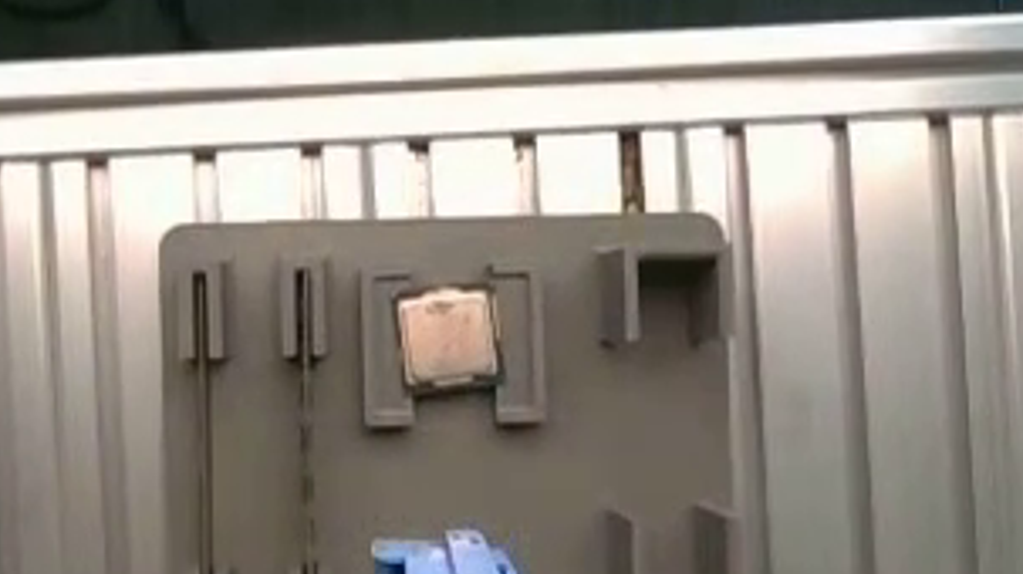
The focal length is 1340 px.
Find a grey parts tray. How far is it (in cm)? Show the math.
Position in the image: (514, 383)
Opposite edges: (172, 530), (726, 515)
Span in pixels = √((726 − 172)² + (530 − 515)²) = 554 px
Real span ≈ 19.8 cm
Depth = focal length × real span / span in pixels = 1340 × 19.8 / 554 = 47.9 cm
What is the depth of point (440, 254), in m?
0.488
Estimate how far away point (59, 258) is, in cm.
49.6
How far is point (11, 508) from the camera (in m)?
0.493
